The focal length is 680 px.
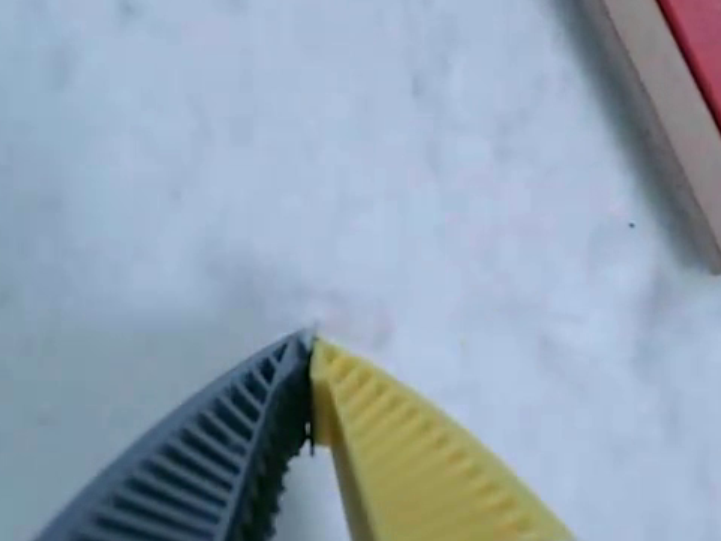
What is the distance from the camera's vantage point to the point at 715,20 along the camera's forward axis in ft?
0.438

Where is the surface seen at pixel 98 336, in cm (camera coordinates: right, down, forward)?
(-5.6, 1.4, 14.5)

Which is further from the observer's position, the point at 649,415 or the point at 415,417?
the point at 649,415

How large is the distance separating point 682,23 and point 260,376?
0.106m

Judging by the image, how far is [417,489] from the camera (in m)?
0.092

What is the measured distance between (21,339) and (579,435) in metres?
0.118

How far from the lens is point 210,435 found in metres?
0.102

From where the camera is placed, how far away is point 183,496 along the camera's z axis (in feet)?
0.289

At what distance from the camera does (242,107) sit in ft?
0.479

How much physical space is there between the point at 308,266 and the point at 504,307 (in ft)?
0.135

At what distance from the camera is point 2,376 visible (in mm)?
146

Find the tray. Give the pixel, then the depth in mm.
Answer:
[652, 57], 135 mm

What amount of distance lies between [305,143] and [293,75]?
1.5 cm

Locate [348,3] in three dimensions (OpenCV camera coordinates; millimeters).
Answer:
(-3, -58, 146)

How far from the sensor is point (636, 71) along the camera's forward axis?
0.136m

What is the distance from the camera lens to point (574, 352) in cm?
13.6

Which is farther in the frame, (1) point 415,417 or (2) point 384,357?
(2) point 384,357

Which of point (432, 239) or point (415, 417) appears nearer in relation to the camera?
point (415, 417)
